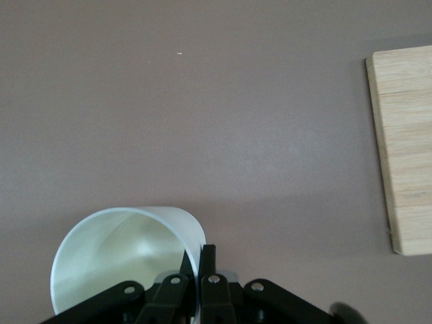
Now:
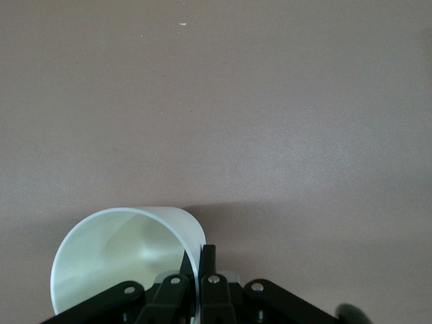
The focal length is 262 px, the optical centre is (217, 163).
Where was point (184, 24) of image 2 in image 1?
[180, 53]
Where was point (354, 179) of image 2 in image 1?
[301, 167]
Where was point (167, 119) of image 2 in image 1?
[169, 124]
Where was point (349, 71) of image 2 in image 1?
[299, 90]
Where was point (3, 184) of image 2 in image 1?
[47, 172]
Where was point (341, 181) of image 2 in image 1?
[292, 168]
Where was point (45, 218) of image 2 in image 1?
[80, 196]
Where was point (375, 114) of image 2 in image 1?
[316, 121]
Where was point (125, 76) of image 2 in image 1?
[137, 92]
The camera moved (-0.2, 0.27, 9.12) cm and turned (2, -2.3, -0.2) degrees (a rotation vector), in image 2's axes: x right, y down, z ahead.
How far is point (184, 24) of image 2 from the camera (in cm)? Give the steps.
Match in image 1: (180, 53)
Lens distortion: small
With the camera's turn undone = (180, 53) rotated by (-2, 2.3, 0.2) degrees = (191, 64)
Shift in y = 64 - 24 = 40 px
Pixels from centre = 64 - 163 = -99 px
Depth = (focal length * move down - pixels from centre * move ahead) / shift = (262 * 0.27 - (-99) * 9.12) / 40 = (70.74 - (-902.88)) / 40 = 973.62 / 40 = 24.3 cm
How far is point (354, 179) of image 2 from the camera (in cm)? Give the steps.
Match in image 1: (301, 167)
Lens distortion: small
With the camera's turn undone = (301, 167) rotated by (-2, 2.3, 0.2) degrees = (313, 177)
Shift in x = 313 - 354 = -41 px
Pixels from centre = 313 - 217 = 96 px
Depth = (focal length * move right - pixels from centre * move ahead) / shift = (262 * (-0.2) - 96 * 9.12) / (-41) = (-52.4 - 875.52) / (-41) = -927.92 / (-41) = 22.6 cm
